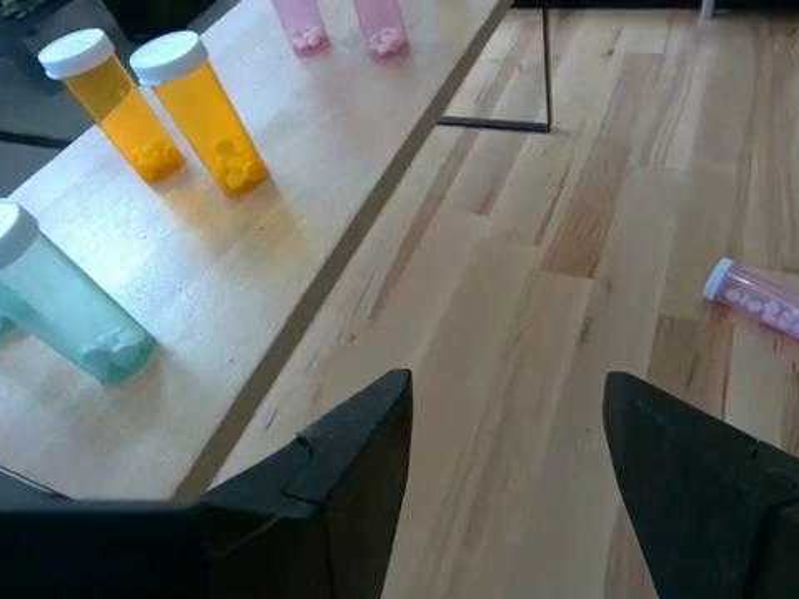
Question: If I want the fingers aimed exactly at the white cap at 84,49, how do I shift them without going forward?
A: 16.3 cm to the left, 7.8 cm up B: 16.3 cm to the right, 7.8 cm down C: 16.3 cm to the right, 7.8 cm up D: 16.3 cm to the left, 7.8 cm down
Answer: A

Question: How far does the TCP still need to travel forward to reach the level of the white cap at 84,49?
A: 29.7 cm B: 6.2 cm C: 13.6 cm D: 2.8 cm
Answer: C

Question: Do you need to move left to be aligned with the pink bottle at 738,288?
A: Yes B: No
Answer: B

Question: how far ahead along the gripper direction is the pink bottle at 738,288
A: 9.5 cm B: 45.7 cm C: 20.8 cm D: 4.3 cm
Answer: C

